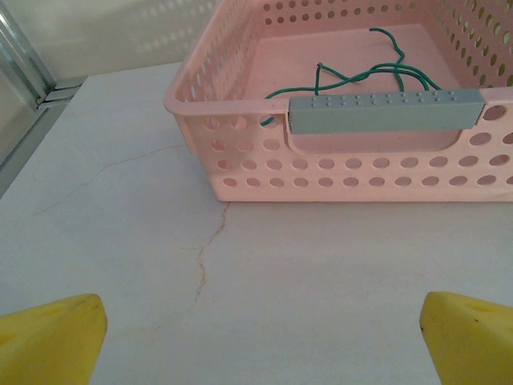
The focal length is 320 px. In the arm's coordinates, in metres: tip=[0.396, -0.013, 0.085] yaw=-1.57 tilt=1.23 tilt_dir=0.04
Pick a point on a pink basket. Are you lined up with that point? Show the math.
Pink basket: at (257, 48)
Going straight down, the gripper lands at: (280, 376)
Gap right in the picture ≈ -0.008 m
Gap up in the picture ≈ 0.327 m
Picture right, in the arm's axes = (cos(yaw), sin(yaw)) = (cos(-1.57), sin(-1.57)) = (0.001, -1.000)
Picture up, in the arm's axes = (-sin(yaw), cos(yaw)) = (1.000, 0.001)
Move = gap right × picture right + gap up × picture up = -0.008 × (0.001, -1.000) + 0.327 × (1.000, 0.001) = (0.327, 0.008) m
New position = tip + move = (0.396, -0.013) + (0.327, 0.008) = (0.723, -0.005) m
Distance to move = √(0.327² + 0.008²) = 0.327 m
Lined up (within 0.02 m)? 0.327 ≥ 0.02, so no
